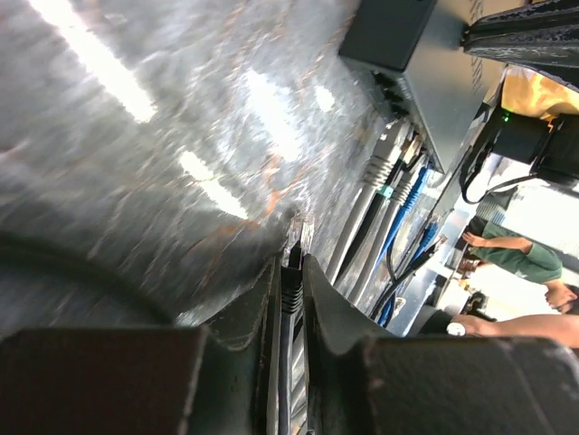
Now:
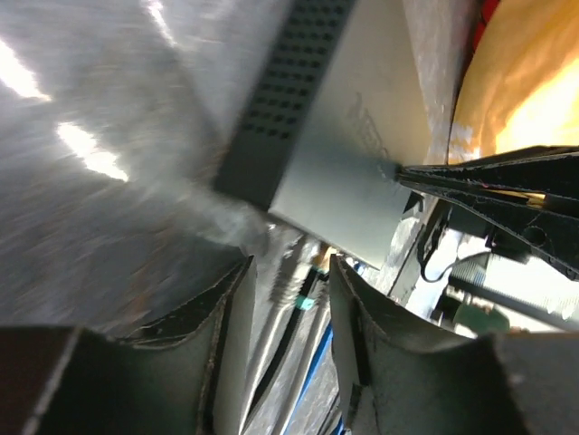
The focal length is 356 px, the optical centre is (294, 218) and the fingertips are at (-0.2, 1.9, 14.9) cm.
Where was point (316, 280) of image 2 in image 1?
[399, 170]
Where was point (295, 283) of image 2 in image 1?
[387, 166]
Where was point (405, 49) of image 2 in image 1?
out of view
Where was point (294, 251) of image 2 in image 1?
[388, 134]
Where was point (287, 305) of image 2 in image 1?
[376, 187]
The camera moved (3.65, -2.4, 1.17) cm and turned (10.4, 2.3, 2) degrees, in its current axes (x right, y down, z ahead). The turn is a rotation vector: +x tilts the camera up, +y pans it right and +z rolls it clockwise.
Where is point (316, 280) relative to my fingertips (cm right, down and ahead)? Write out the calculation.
In image 1: (399, 170)
Lens distortion: small
Corrected for the turn = (399, 170) rotated by (-10.4, -2.3, -2) degrees = (382, 232)
Parallax in x = 382 - 316 = 66 px
Pixels from centre = 382 - 294 = 88 px
Depth = (focal length * move right - pixels from centre * move ahead) / parallax = (356 * 3.65 - 88 * 1.17) / 66 = (1299.4 - 102.96) / 66 = 1196.44 / 66 = 18.1 cm
Right of the camera = (x - centre x) * depth / focal length = (316 - 294) * 18.1 / 356 = 1.1 cm
Down from the camera = (y - centre y) * depth / focal length = (280 - 218) * 18.1 / 356 = 3.2 cm
From the fingertips = (right, down, depth) - fingertips = (1.1, 3.2, 18.1) - (-0.2, 1.9, 14.9) = (1.3, 1.3, 3.2) cm
Would the fingertips close on that exact spot? no
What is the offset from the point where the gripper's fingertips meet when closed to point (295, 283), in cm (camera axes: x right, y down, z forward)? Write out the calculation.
In image 1: (387, 166)
Lens distortion: small
Corrected for the turn = (387, 166) rotated by (-10.4, -2.3, -2) degrees = (370, 228)
Parallax in x = 370 - 295 = 75 px
Pixels from centre = 370 - 294 = 76 px
Depth = (focal length * move right - pixels from centre * move ahead) / parallax = (356 * 3.65 - 76 * 1.17) / 75 = (1299.4 - 88.92) / 75 = 1210.48 / 75 = 16.1 cm
Right of the camera = (x - centre x) * depth / focal length = (295 - 294) * 16.1 / 356 = 0.0 cm
Down from the camera = (y - centre y) * depth / focal length = (283 - 218) * 16.1 / 356 = 2.9 cm
From the fingertips = (right, down, depth) - fingertips = (0.0, 2.9, 16.1) - (-0.2, 1.9, 14.9) = (0.2, 1.0, 1.2) cm
Would the fingertips close on that exact spot? maybe
